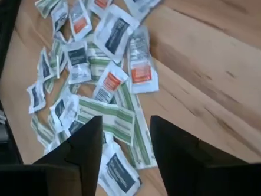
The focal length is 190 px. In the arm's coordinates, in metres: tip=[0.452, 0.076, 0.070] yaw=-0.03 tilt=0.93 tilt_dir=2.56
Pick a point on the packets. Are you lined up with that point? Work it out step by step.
Packets: pixel (113, 30)
Going straight down, the gripper lands at: (187, 116)
Offset right in the image ~ -0.079 m
Offset up in the image ~ 0.091 m
Image right, in the arm's axes = (cos(yaw), sin(yaw)) = (cos(-0.03), sin(-0.03)) = (1.000, -0.030)
Image up, in the arm's axes = (-sin(yaw), cos(yaw)) = (0.030, 1.000)
Move = offset right * image right + offset up * image up = -0.079 * (1.000, -0.030) + 0.091 * (0.030, 1.000) = (-0.076, 0.093) m
Goal = tip + move = (0.452, 0.076) + (-0.076, 0.093) = (0.376, 0.169) m
Distance to move = sqrt((-0.076)**2 + 0.093**2) = 0.120 m
Lined up (within 0.02 m)? 0.120 >= 0.02, so no
